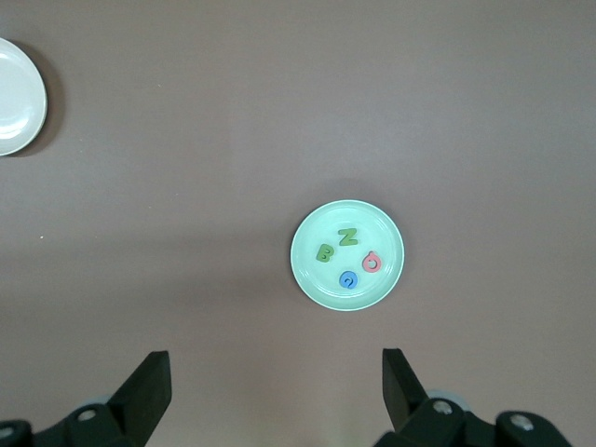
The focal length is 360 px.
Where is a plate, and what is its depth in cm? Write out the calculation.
Position in the image: (346, 253)
Endpoints: (291, 255), (403, 255)
Size in pixels = 403 − 291 = 112 px
Actual size ≈ 19.8 cm
Depth = focal length × actual size / size in pixels = 360 × 19.8 / 112 = 63.6 cm
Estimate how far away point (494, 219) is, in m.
0.640
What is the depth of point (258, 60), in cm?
61.5
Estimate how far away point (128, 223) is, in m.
0.654
